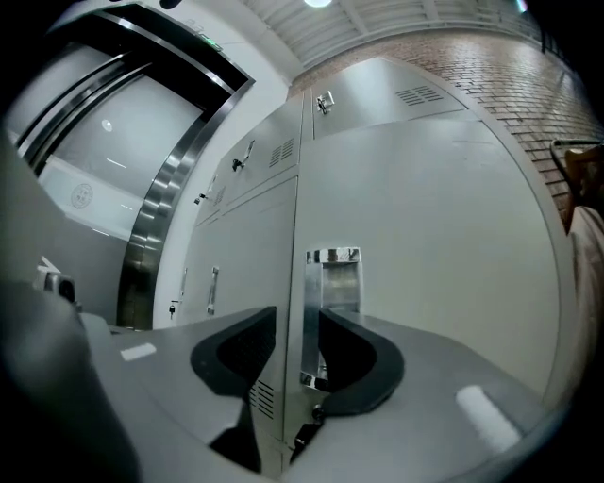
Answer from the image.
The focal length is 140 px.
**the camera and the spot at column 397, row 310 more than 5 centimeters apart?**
yes

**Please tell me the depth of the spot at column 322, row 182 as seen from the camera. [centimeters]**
18.9 centimeters

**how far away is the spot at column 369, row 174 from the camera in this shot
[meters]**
0.151 meters

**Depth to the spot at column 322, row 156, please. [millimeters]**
207 millimeters

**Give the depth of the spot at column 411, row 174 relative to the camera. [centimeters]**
12.0 centimeters

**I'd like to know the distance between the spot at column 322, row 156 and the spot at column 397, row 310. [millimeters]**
226 millimeters

